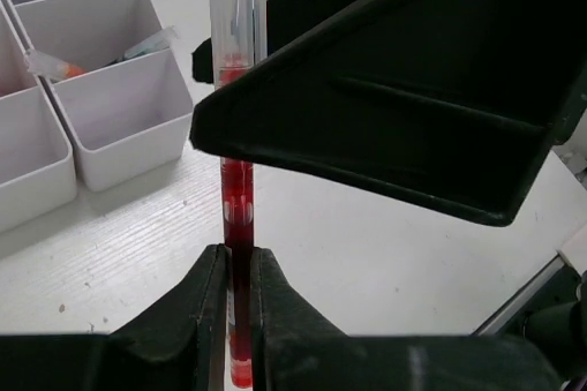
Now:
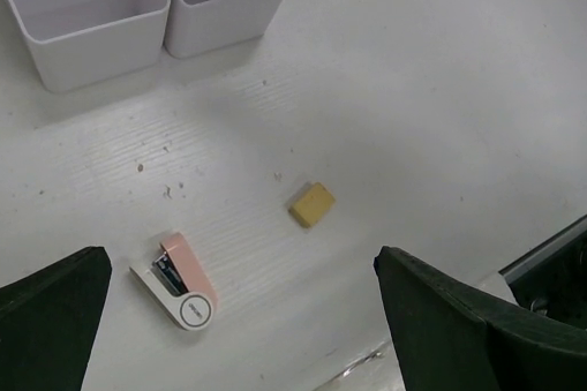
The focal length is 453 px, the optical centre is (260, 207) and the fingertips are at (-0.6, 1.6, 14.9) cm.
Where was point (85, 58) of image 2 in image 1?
out of view
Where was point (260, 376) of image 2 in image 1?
out of view
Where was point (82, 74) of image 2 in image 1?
out of view
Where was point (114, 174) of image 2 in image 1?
[36, 319]
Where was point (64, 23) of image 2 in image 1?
out of view
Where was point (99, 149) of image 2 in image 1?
[18, 295]
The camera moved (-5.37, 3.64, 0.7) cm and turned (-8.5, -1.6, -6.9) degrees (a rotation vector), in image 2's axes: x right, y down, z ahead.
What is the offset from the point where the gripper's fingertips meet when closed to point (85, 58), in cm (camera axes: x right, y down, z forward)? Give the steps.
In image 1: out of view, so can't triangulate
Depth by eye ~ 30.3 cm
Right of the camera ~ -11.8 cm
Down from the camera ~ -10.1 cm
From the fingertips = (right, down, depth) - fingertips = (-11.8, -10.1, 30.3) - (-0.6, 1.6, 14.9) = (-11.2, -11.7, 15.4) cm
Between the fingers? no
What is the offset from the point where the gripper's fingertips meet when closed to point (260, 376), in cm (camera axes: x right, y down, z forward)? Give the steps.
In image 1: out of view, so can't triangulate
Depth by eye ~ 32.7 cm
Right of the camera = (x - centre x) * depth / focal length = (260 - 260) * 32.7 / 453 = 0.0 cm
Down from the camera = (y - centre y) * depth / focal length = (376 - 207) * 32.7 / 453 = 12.2 cm
From the fingertips = (right, down, depth) - fingertips = (0.0, 12.2, 32.7) - (-0.6, 1.6, 14.9) = (0.6, 10.6, 17.8) cm
Between the fingers? no
